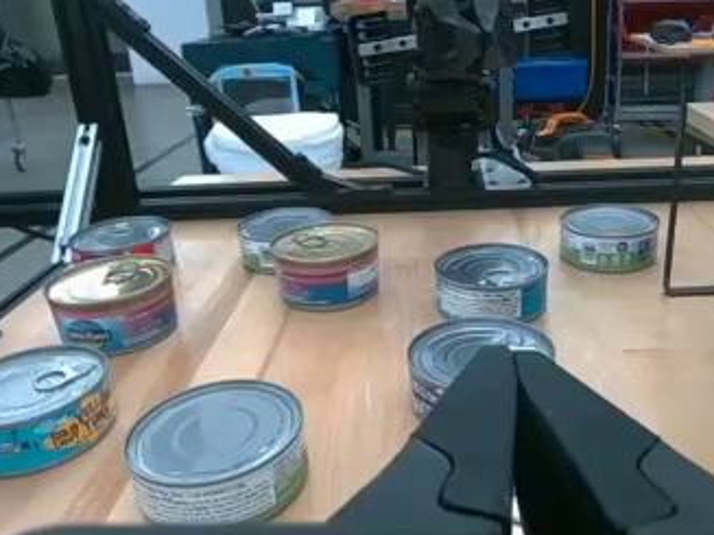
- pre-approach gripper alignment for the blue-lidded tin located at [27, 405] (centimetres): left: 24.0, then down: 15.1
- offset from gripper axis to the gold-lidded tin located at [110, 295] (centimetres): left: 24.4, then down: 13.7
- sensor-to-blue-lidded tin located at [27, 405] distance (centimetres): 37.7
